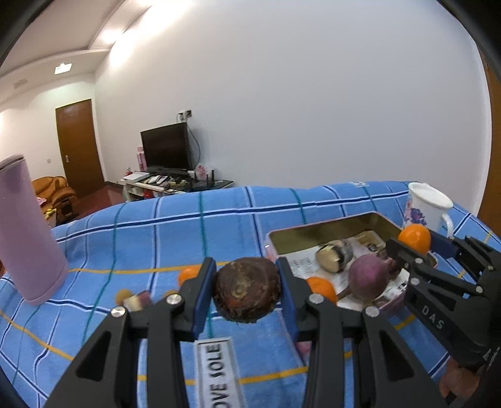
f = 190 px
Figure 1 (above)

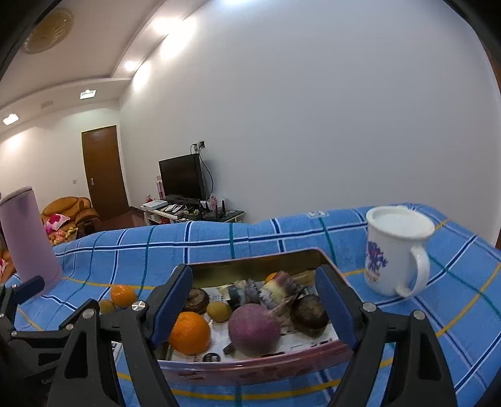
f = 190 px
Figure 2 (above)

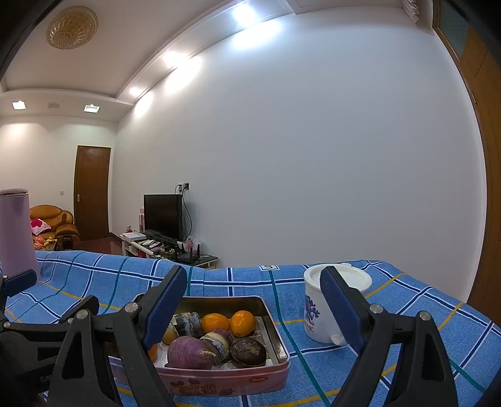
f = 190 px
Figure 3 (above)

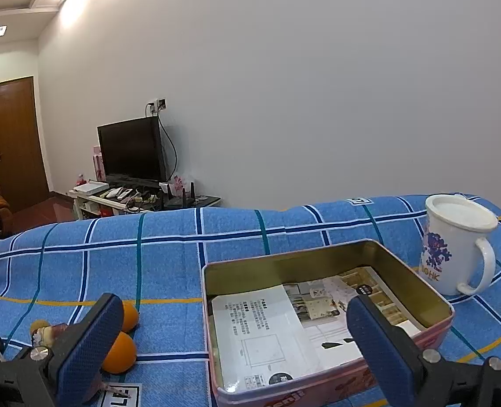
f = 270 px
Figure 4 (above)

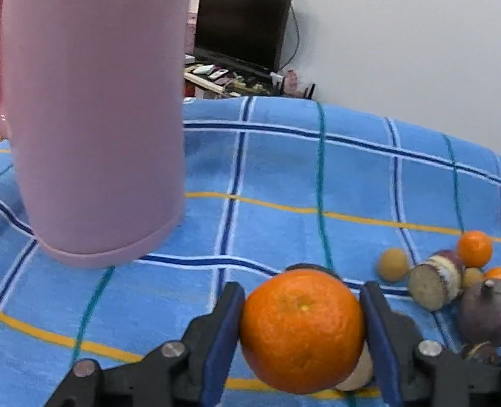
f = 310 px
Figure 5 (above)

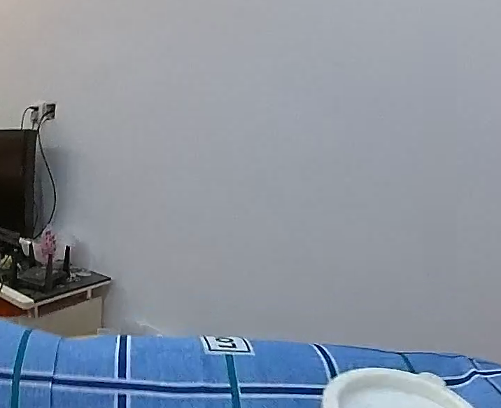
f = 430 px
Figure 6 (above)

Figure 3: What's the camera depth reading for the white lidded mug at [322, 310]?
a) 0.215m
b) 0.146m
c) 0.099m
a) 0.215m
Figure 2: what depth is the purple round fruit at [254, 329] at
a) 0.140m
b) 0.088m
a) 0.140m
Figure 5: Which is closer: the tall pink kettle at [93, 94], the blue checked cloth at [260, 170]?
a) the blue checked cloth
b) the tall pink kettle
b) the tall pink kettle
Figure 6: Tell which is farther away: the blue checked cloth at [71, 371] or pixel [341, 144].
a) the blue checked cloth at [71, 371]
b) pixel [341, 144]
b) pixel [341, 144]
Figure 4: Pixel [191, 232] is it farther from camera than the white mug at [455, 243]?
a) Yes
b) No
a) Yes
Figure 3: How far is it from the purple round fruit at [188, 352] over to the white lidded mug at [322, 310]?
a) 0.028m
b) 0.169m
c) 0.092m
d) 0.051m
b) 0.169m
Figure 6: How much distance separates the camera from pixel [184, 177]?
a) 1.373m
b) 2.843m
a) 1.373m
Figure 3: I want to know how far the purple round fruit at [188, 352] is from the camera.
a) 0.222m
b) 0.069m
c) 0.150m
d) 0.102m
c) 0.150m
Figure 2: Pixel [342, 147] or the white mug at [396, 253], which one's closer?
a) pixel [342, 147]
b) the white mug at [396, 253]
b) the white mug at [396, 253]
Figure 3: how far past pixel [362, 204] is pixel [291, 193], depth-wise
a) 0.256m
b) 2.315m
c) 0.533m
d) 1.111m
a) 0.256m
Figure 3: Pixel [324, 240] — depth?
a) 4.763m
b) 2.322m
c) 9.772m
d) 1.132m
d) 1.132m
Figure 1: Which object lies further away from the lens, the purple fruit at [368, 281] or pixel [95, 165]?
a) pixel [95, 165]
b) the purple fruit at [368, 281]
a) pixel [95, 165]
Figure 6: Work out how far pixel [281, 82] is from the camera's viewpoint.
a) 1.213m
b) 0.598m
a) 1.213m
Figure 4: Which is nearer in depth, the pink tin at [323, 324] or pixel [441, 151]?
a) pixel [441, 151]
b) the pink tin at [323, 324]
b) the pink tin at [323, 324]
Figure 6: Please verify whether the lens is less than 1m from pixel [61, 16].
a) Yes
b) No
b) No
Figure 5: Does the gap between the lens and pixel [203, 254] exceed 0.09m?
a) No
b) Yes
b) Yes
